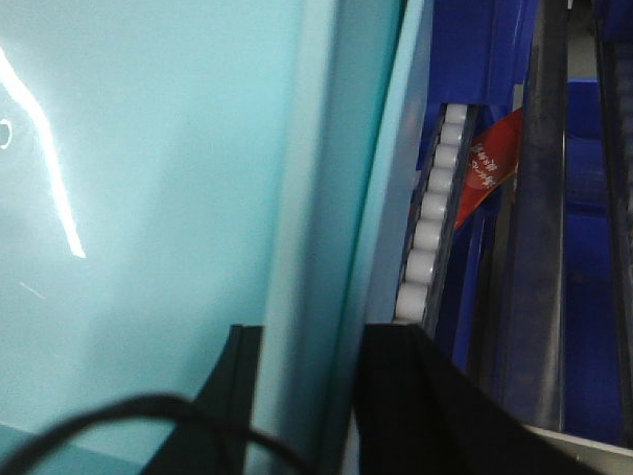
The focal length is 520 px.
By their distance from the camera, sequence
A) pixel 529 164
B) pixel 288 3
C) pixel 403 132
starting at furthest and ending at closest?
pixel 529 164 > pixel 288 3 > pixel 403 132

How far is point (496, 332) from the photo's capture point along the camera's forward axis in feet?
1.143

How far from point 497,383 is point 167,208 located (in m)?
0.242

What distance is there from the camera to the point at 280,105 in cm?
16.8

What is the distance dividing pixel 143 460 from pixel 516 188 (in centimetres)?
35.8

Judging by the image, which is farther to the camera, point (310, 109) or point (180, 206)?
point (180, 206)

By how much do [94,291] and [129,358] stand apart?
0.087 ft

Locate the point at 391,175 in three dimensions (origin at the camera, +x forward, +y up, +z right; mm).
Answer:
(114, 14, 17)

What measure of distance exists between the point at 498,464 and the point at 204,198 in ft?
0.418

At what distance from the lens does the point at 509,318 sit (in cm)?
34.3

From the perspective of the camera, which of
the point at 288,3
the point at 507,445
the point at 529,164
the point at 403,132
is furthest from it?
the point at 529,164

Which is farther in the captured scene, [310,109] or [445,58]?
[445,58]

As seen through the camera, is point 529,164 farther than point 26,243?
Yes

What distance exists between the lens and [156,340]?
170mm

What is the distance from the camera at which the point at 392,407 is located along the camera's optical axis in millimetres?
83

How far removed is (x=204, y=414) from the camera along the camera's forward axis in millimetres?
77

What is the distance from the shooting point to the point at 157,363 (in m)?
0.169

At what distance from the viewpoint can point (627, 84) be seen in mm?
503

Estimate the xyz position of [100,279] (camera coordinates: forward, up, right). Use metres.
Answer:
(0.178, -0.014, -0.074)

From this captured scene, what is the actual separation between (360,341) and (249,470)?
30 millimetres

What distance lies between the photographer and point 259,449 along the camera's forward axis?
8.0cm

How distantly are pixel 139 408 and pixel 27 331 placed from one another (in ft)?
0.168

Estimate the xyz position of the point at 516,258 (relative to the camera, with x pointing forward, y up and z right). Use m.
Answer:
(0.373, -0.015, 0.145)
